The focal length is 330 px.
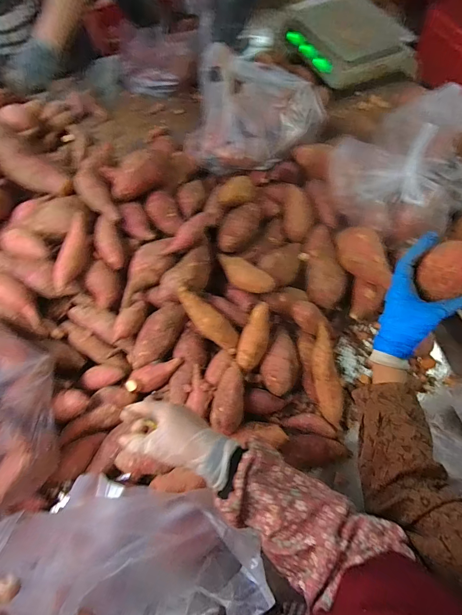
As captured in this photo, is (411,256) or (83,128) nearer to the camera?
(411,256)

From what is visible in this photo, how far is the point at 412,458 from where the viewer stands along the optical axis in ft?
1.280

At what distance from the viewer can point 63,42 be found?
0.908m

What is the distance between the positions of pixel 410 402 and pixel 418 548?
15.7cm

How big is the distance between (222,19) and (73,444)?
1177 mm

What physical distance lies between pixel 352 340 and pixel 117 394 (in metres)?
0.478

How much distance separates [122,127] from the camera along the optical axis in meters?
1.028

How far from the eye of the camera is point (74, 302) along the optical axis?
0.669 meters

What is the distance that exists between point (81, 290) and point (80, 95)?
0.775 meters

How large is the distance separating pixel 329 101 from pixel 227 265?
705mm

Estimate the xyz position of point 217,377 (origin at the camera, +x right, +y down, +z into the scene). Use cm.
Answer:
(-2.5, 13.0, 61.9)

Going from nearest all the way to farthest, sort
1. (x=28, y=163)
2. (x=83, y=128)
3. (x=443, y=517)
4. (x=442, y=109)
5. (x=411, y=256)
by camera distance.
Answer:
(x=443, y=517)
(x=411, y=256)
(x=28, y=163)
(x=442, y=109)
(x=83, y=128)

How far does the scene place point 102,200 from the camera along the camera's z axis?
0.666 metres

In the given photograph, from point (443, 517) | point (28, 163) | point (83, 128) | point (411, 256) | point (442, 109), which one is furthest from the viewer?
point (83, 128)

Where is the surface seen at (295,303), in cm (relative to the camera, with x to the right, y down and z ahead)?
(12.6, -0.8, 65.9)

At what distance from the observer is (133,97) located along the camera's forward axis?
41.75 inches

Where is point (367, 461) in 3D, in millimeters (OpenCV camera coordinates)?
(176, 198, 430)

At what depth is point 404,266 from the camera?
1.469ft

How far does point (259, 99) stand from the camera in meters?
0.744

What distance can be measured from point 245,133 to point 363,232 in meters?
0.347

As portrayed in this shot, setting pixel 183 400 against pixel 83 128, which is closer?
pixel 183 400

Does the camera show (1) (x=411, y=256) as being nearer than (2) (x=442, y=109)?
Yes

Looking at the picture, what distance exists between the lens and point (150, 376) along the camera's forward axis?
0.624 metres
